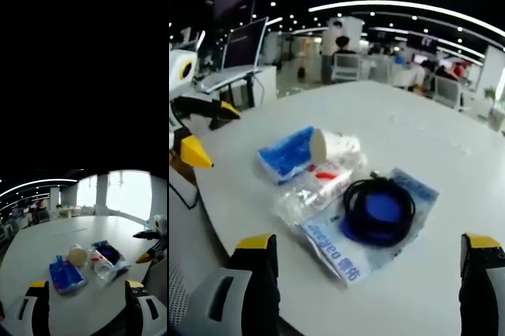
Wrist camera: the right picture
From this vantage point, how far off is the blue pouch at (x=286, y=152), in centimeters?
32.8 centimeters
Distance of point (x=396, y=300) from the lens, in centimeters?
14.3 centimeters
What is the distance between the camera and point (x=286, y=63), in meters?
4.028 meters
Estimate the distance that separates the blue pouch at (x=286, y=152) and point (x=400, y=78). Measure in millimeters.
2389 millimeters
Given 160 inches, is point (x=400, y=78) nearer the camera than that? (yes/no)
Yes
